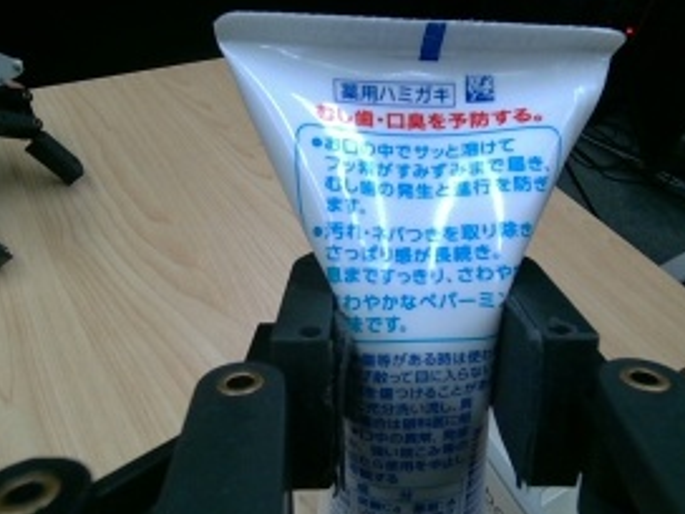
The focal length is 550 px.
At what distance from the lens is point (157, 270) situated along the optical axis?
0.389m

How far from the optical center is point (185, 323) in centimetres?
36.3

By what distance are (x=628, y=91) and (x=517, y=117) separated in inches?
88.51

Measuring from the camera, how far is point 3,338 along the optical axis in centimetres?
33.9

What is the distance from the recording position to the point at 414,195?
0.082 m

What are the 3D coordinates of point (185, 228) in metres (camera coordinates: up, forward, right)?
(0.022, 0.423, -0.119)

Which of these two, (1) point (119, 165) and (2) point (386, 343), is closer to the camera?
(2) point (386, 343)

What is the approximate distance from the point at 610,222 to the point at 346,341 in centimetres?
175.6

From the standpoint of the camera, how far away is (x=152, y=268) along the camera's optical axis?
1.284ft

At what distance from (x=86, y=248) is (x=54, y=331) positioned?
0.235 ft

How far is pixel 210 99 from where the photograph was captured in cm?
54.7

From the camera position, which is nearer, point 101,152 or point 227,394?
point 227,394

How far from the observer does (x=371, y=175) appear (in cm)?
8.2

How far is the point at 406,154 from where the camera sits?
0.081 metres

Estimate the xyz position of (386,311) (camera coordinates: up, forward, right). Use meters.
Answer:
(-0.008, 0.084, 0.007)

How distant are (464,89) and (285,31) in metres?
0.027

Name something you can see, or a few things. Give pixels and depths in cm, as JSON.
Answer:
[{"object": "white toothpaste tube", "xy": [426, 238], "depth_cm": 8.2}]

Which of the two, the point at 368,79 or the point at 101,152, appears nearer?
the point at 368,79
